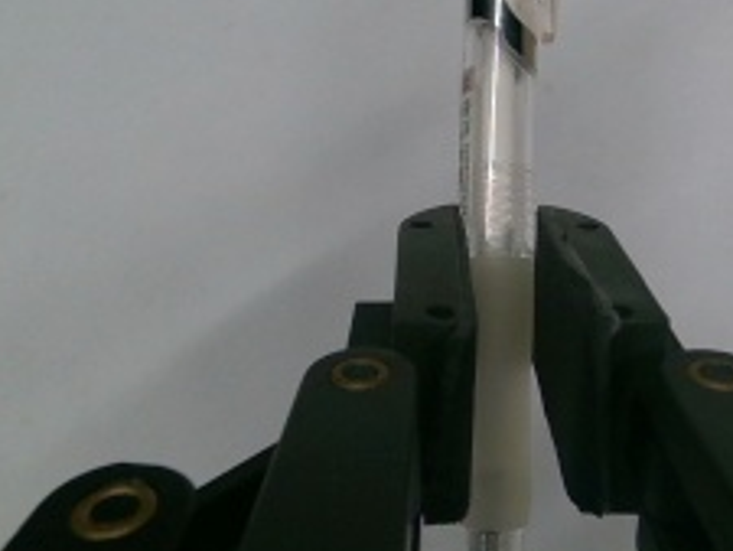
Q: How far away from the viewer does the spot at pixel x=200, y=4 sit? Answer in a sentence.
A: The camera sees the spot at pixel x=200, y=4 at a depth of 7.4 inches.
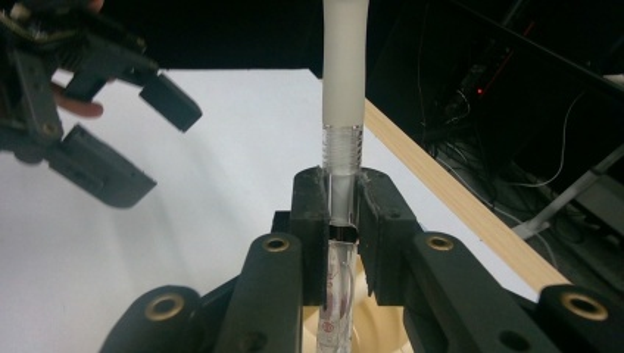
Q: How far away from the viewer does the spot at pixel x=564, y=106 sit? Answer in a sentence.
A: The camera sees the spot at pixel x=564, y=106 at a depth of 48.9 inches.
